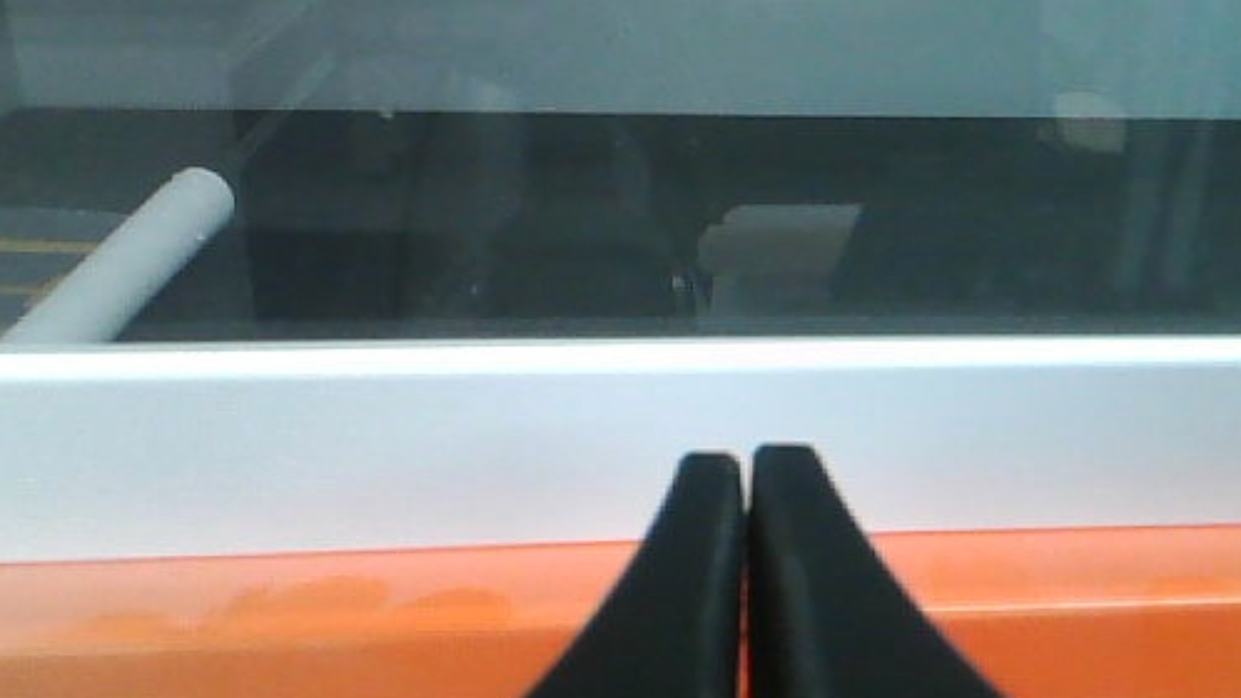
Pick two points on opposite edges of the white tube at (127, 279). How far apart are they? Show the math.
Real span ≈ 3.3 cm
Opposite edges: (98, 248), (147, 300)
Apparent span = sqrt((147 - 98)^2 + (300 - 248)^2) = 71 px
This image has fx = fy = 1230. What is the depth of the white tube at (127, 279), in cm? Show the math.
Depth = focal length * real span / apparent span = 1230 * 3.3 / 71 = 57.2 cm
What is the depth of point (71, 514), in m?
0.204
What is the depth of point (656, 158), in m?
0.863
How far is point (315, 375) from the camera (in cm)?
20.0
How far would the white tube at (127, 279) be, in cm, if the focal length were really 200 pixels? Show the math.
Depth = focal length * real span / apparent span = 200 * 3.3 / 71 = 9.3 cm
